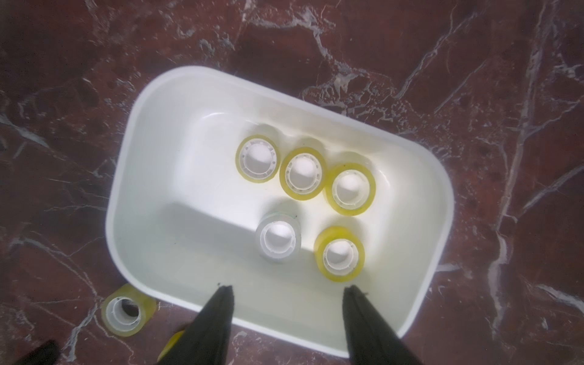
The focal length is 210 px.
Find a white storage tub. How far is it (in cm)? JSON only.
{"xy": [185, 210], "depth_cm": 21.3}
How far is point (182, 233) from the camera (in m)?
0.21
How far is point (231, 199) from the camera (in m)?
0.21
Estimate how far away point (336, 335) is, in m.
0.17
